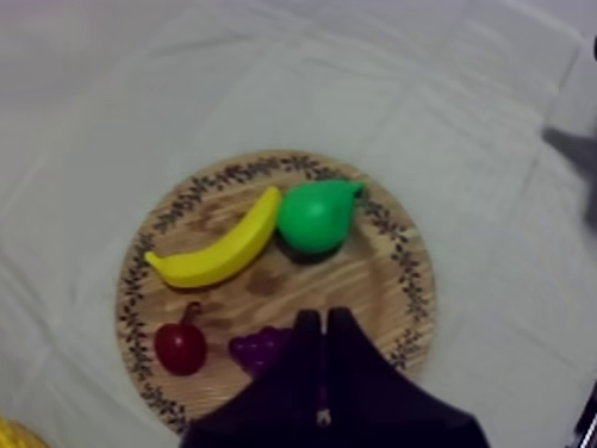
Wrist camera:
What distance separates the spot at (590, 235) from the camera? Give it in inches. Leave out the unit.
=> 17.4
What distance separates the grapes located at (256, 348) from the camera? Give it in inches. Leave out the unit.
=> 15.6
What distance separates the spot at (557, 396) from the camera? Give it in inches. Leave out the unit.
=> 15.0
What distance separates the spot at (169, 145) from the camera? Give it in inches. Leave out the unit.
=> 21.5
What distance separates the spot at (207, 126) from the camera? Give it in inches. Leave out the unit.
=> 21.7
